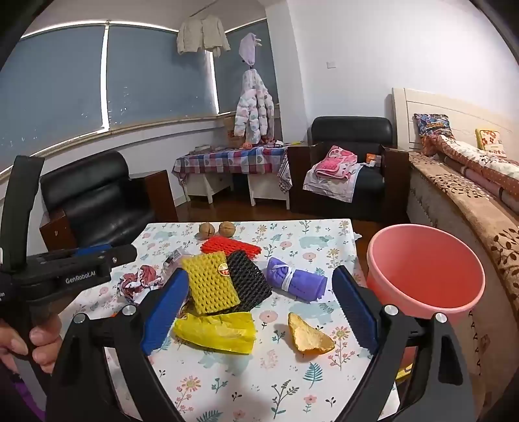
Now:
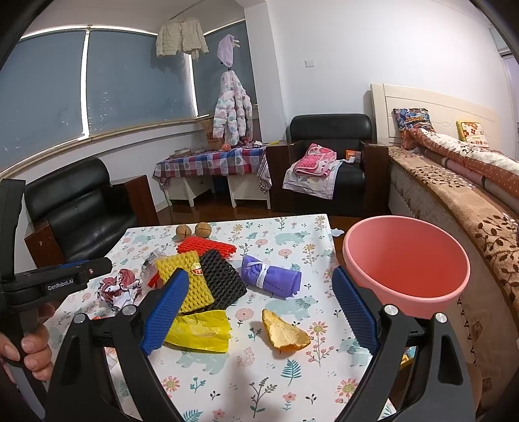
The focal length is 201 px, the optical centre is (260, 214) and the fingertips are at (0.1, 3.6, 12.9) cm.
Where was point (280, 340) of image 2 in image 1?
[304, 344]
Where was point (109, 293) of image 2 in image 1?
[129, 289]
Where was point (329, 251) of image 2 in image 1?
[353, 257]
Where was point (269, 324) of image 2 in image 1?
[294, 328]
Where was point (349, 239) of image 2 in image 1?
[373, 247]
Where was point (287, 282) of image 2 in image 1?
[313, 286]
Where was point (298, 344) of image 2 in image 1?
[322, 349]
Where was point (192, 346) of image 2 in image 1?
[216, 347]
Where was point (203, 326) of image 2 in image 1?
[227, 327]
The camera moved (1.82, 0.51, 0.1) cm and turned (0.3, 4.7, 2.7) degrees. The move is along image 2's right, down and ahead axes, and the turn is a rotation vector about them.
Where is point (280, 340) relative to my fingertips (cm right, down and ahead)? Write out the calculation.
Same point in image 1: (304, 344)
Lens distortion: too large to triangulate
Depth: about 18.4 cm
Right of the camera: about 2.2 cm
Down from the camera: about 13.6 cm
Offset = (right, down, depth) - fingertips = (2.2, 13.6, 18.4) - (0.1, 3.6, 12.9) = (2.1, 10.0, 5.5) cm
Between the fingers? no
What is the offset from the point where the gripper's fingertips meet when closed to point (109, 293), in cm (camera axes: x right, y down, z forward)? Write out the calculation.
Same point in image 1: (129, 289)
Lens distortion: too large to triangulate
Depth: about 22.2 cm
Right of the camera: about -22.9 cm
Down from the camera: about 12.0 cm
Offset = (right, down, depth) - fingertips = (-22.9, 12.0, 22.2) - (0.1, 3.6, 12.9) = (-23.0, 8.4, 9.3) cm
Between the fingers? no
